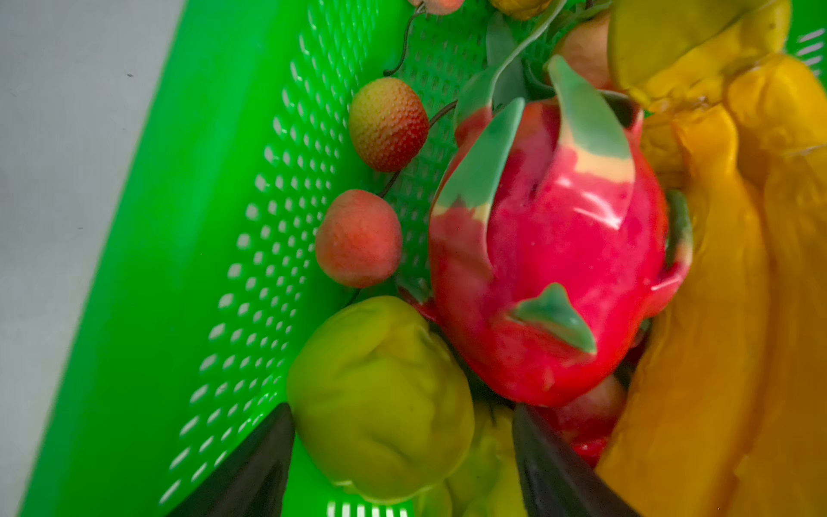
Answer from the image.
Q: Which way is the dragon fruit seen at [550, 250] from the gripper, left or right?
a: left b: right
A: b
Q: Please tell me if, in the camera image, the end effector must shift up or down to be aimed at the dragon fruit seen at [550, 250].
a: up b: down
A: a
Q: Which way is the green pear seen at [380, 399] from the hand, and how far along each of the hand's axes? Roughly is fine.
A: left 1 cm, up 1 cm, forward 0 cm
Q: Depth estimate for the dragon fruit seen at [550, 250], please.
a: 16 cm b: 4 cm c: 2 cm d: 8 cm
A: d
